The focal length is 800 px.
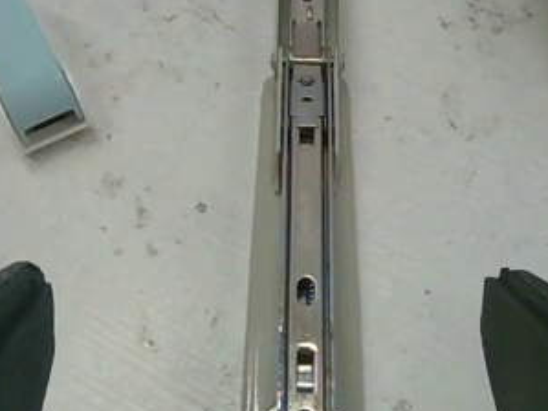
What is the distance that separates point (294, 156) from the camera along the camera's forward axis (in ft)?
0.841

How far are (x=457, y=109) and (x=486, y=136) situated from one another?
15 millimetres

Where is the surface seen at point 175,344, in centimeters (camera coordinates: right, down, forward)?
(-3.1, 4.4, 25.5)

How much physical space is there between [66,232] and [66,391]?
55 mm

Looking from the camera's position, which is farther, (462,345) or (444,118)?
(444,118)

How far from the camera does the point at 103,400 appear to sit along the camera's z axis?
24.7 centimetres

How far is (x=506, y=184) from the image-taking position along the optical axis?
0.918 ft

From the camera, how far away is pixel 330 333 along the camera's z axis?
0.230 meters

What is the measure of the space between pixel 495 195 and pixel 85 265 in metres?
0.143

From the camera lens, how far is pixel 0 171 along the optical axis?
0.936 ft

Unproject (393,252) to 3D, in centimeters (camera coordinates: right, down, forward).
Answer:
(4.0, 1.6, 26.8)

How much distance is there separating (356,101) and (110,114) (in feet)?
0.300

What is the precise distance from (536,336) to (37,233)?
195 millimetres

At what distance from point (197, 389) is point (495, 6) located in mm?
191

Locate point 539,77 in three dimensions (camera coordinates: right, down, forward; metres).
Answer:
(0.102, -0.049, 0.301)

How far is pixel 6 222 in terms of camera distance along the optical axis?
27.6cm

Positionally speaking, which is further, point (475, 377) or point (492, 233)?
point (492, 233)

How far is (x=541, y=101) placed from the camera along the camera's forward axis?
296mm

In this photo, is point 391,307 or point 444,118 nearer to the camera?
point 391,307

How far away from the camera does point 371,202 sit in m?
0.278

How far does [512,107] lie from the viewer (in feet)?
0.969

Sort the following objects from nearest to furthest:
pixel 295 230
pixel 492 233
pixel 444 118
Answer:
pixel 295 230
pixel 492 233
pixel 444 118

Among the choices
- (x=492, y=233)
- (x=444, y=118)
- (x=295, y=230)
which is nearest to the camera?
(x=295, y=230)
